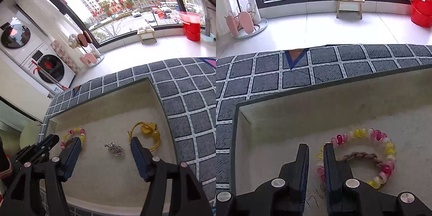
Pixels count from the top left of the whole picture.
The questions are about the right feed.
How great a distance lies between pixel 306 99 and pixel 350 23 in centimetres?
154.2

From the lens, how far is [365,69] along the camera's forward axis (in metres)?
0.24

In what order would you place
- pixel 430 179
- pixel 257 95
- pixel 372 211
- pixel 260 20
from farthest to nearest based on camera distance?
pixel 260 20
pixel 257 95
pixel 430 179
pixel 372 211

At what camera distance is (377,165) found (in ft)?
0.48

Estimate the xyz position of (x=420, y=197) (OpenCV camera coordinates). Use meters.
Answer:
(0.090, 0.082, 0.129)

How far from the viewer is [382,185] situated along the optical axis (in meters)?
0.14

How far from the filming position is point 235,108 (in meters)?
0.16

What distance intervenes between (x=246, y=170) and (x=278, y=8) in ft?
6.11

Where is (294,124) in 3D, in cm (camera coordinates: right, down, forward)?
(-3.1, 1.8, 18.2)

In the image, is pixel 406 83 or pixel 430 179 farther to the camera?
pixel 406 83

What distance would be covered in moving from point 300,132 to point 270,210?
11.7cm

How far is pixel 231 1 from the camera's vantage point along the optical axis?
1.28 m

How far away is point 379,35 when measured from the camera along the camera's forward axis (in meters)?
1.35

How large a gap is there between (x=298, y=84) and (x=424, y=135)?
0.17 metres

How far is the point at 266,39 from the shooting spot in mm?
1376

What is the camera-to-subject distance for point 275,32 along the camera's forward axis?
4.704 ft

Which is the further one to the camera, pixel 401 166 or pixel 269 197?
pixel 401 166

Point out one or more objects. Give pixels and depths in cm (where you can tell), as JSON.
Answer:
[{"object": "tray", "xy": [372, 91], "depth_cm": 18.8}, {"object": "bead bracelet", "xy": [361, 157]}, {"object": "beaded bracelet", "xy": [372, 136]}]
